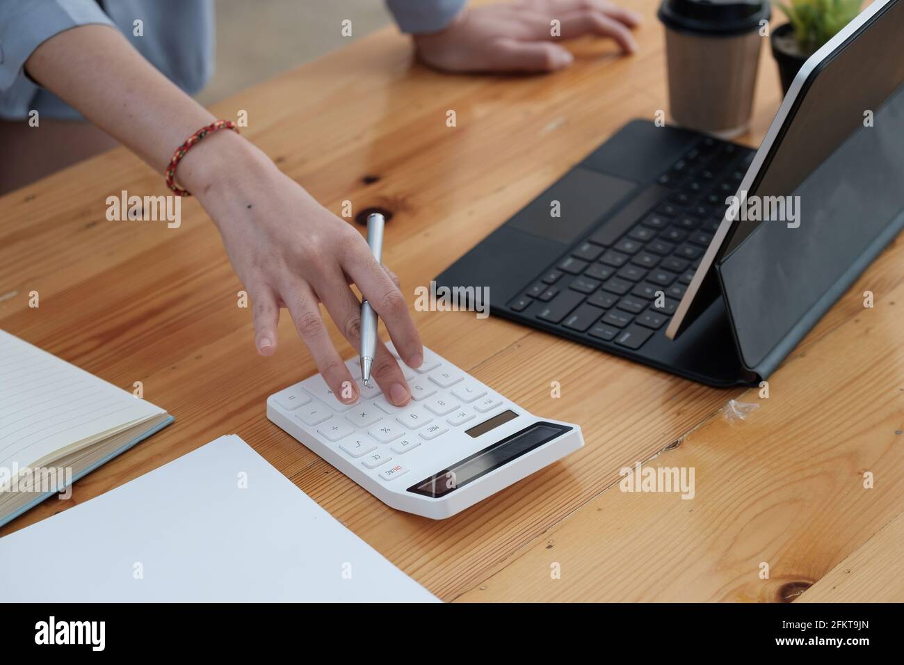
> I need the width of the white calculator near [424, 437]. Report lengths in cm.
9.0
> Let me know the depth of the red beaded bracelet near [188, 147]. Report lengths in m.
0.959
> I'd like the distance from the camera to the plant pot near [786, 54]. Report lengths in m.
1.076
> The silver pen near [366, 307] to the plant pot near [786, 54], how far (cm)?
39.0
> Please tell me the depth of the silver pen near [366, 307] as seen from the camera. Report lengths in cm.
89.3
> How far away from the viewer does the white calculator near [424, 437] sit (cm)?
83.8
